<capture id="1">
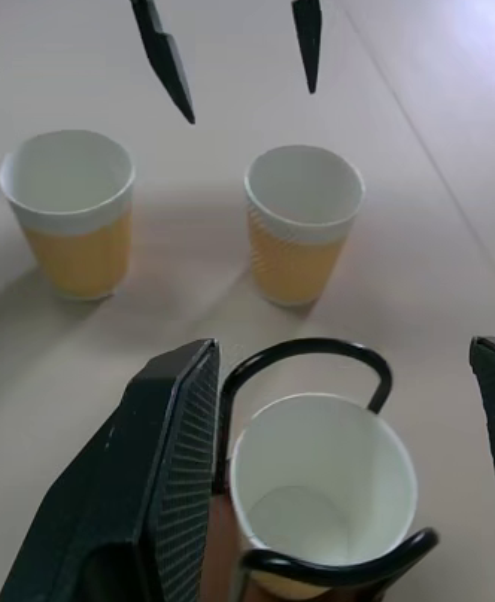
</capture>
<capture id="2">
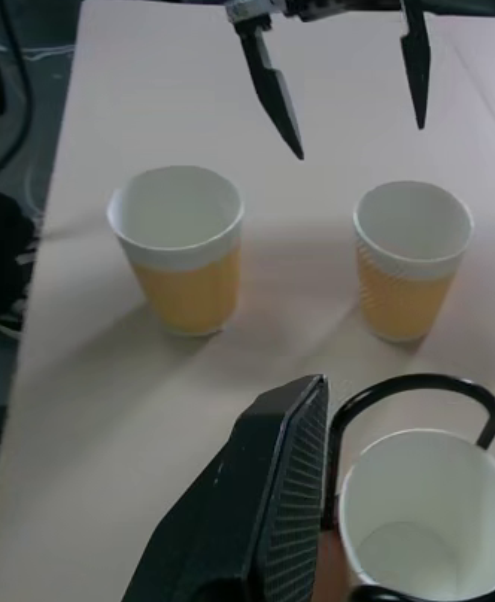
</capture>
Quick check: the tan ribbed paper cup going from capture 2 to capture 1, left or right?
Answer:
left
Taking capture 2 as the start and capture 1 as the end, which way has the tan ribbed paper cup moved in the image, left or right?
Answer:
left
